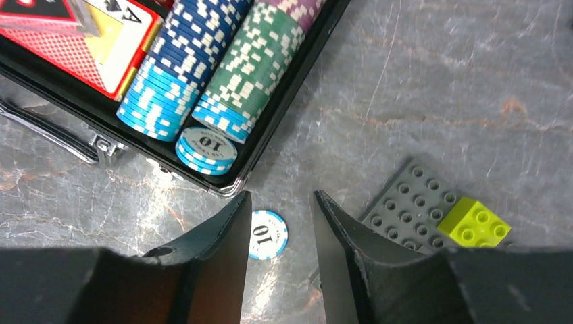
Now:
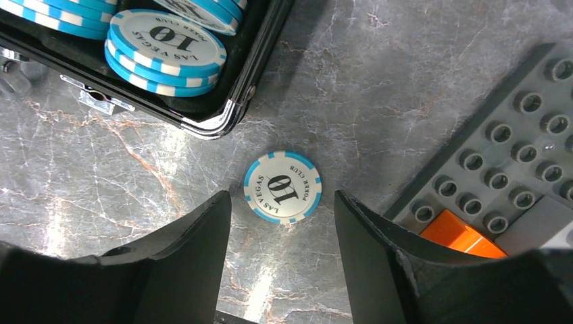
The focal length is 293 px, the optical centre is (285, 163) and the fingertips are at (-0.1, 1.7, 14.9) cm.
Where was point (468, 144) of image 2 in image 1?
[374, 210]
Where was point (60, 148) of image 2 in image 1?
[118, 199]
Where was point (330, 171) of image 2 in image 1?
[294, 224]
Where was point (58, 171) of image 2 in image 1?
[112, 215]
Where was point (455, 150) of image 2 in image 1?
[367, 213]
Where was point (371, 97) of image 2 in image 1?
[318, 180]
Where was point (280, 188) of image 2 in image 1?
[261, 234]
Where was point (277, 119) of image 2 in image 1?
[262, 190]
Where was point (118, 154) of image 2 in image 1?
[156, 206]
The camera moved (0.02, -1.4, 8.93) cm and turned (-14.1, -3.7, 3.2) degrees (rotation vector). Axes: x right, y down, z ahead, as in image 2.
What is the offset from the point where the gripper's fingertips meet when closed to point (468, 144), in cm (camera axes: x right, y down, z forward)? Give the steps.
In image 1: (374, 210)
Lens distortion: small
Corrected for the turn = (374, 210) rotated by (14.1, 3.7, -3.2) degrees = (395, 132)
Shift in x = 395 − 468 = -73 px
Pixels from centre = 395 − 285 = 110 px
Depth = (focal length × move right − pixels from centre × move ahead) ÷ shift = (293 × 0.02 − 110 × 8.93) ÷ (-73) = (5.86 − 982.3) ÷ (-73) = -976.44 ÷ (-73) = 13.4 cm
Right of the camera = (x − centre x) × depth ÷ focal length = (468 − 285) × 13.4 ÷ 293 = 8.4 cm
Down from the camera = (y − centre y) × depth ÷ focal length = (144 − 163) × 13.4 ÷ 293 = -0.9 cm
From the fingertips = (right, down, depth) − fingertips = (8.4, -0.9, 13.4) − (-0.1, 1.7, 14.9) = (8.5, -2.6, -1.5) cm
Between the fingers? no
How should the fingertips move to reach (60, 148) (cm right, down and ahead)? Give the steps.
In image 1: (118, 199)
Lens distortion: small
Corrected for the turn = (118, 199) rotated by (14.1, 3.7, -3.2) degrees = (143, 135)
Shift in x = 143 − 60 = 83 px
Pixels from centre = 143 − 285 = -142 px
Depth = (focal length × move right − pixels from centre × move ahead) ÷ shift = (293 × 0.02 − (-142) × 8.93) ÷ 83 = (5.86 − (-1268.06)) ÷ 83 = 1273.92 ÷ 83 = 15.3 cm
Right of the camera ≈ -11.9 cm
Down from the camera ≈ -0.8 cm
From the fingertips = (right, down, depth) − fingertips = (-11.9, -0.8, 15.3) − (-0.1, 1.7, 14.9) = (-11.8, -2.5, 0.4) cm
Between the fingers? no
